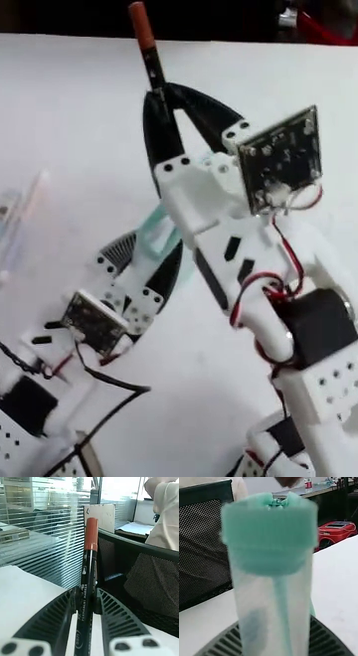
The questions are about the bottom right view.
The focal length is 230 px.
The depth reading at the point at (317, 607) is 370 mm.
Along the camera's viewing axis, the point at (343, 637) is 296 mm out.
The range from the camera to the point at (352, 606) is 351 mm.
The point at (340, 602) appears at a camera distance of 366 mm.
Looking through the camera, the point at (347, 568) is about 466 mm away.
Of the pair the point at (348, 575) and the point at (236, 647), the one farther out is the point at (348, 575).
